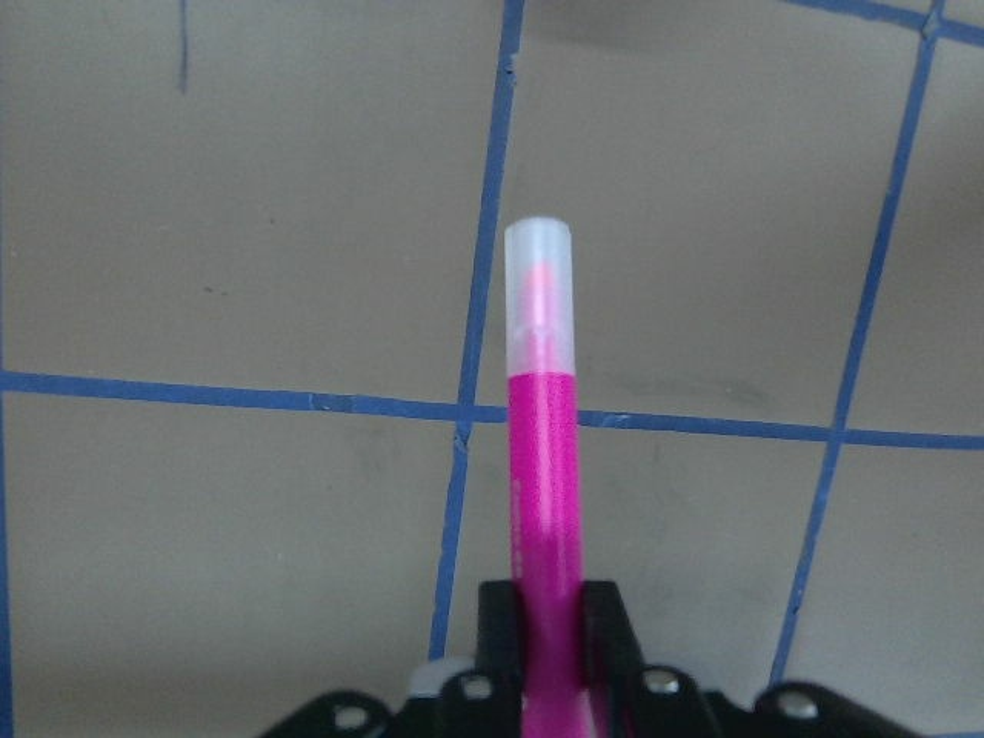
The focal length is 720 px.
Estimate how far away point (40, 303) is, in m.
0.349
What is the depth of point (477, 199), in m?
0.376
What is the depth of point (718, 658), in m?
0.479
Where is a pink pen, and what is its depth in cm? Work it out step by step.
Position in the image: (538, 242)
Edge pixels: (510, 479), (576, 476)
Apparent size = √((576 − 510)² + (479 − 476)²) = 66 px
Physical size ≈ 1.5 cm
Distance from the camera = focal length × physical size ÷ apparent size = 720 × 1.5 ÷ 66 = 16.4 cm
